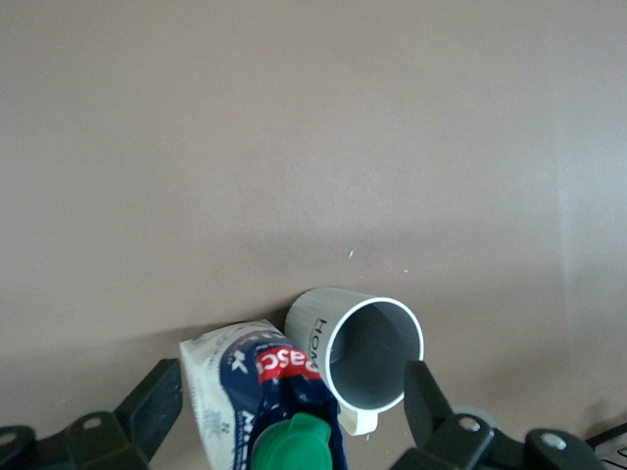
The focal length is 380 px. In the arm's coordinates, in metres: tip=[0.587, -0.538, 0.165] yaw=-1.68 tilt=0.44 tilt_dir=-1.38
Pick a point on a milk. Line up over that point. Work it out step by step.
Milk: pixel (239, 377)
Where the gripper would land: (289, 379)
Gap right in the picture: about -0.017 m
Gap up in the picture: about -0.004 m
Picture right, in the arm's axes = (cos(yaw), sin(yaw)) = (cos(-1.68), sin(-1.68)) = (-0.109, -0.994)
Picture up, in the arm's axes = (-sin(yaw), cos(yaw)) = (0.994, -0.109)
Move = gap right * picture right + gap up * picture up = -0.017 * (-0.109, -0.994) + (-0.004) * (0.994, -0.109) = (-0.002, 0.017) m
Goal = tip + move = (0.587, -0.538) + (-0.002, 0.017) = (0.585, -0.521) m
Distance to move = sqrt((-0.002)^2 + 0.017^2) = 0.017 m
Lined up before the move (within 0.02 m)? 0.017 < 0.02, so yes
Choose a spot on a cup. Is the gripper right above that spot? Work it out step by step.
Cup: pixel (366, 353)
Where the gripper would land: (289, 379)
Gap right in the picture: about 0.114 m
Gap up in the picture: about -0.031 m, after correcting for the viewing angle (in raw pixels, the point is above the landing spot)
Picture right, in the arm's axes = (cos(yaw), sin(yaw)) = (cos(-1.68), sin(-1.68)) = (-0.109, -0.994)
Picture up, in the arm's axes = (-sin(yaw), cos(yaw)) = (0.994, -0.109)
Move = gap right * picture right + gap up * picture up = 0.114 * (-0.109, -0.994) + (-0.031) * (0.994, -0.109) = (-0.043, -0.110) m
Goal = tip + move = (0.587, -0.538) + (-0.043, -0.110) = (0.544, -0.648) m
Distance to move = sqrt((-0.043)^2 + (-0.110)^2) = 0.118 m
Lined up (within 0.02 m)? 0.118 >= 0.02, so no
